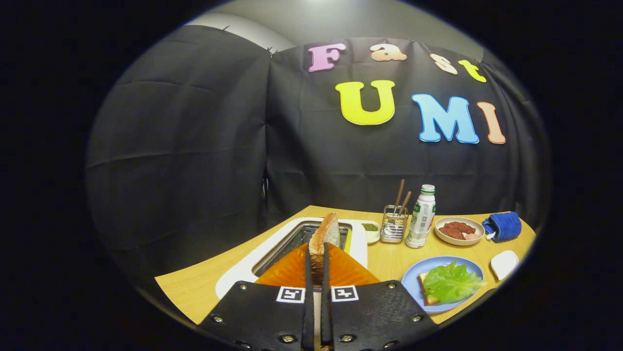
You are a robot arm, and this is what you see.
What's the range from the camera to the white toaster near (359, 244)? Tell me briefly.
The depth is 167 mm.
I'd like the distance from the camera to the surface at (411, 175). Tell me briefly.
It's 640 mm away.
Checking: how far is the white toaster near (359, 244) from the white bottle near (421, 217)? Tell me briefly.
Close to 276 mm.
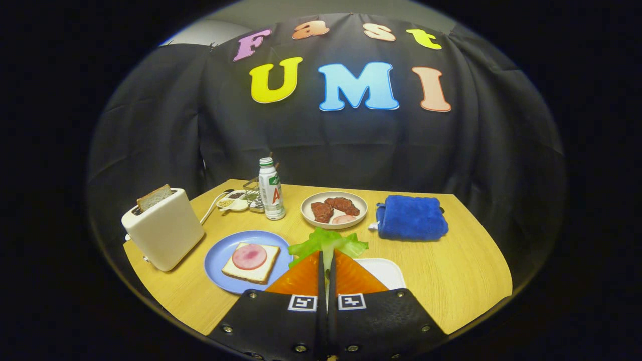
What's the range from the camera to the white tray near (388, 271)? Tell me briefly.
The depth is 242 mm.
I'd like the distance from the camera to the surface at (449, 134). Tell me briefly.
It's 551 mm away.
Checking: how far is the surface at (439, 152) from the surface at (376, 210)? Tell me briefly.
Close to 462 mm.
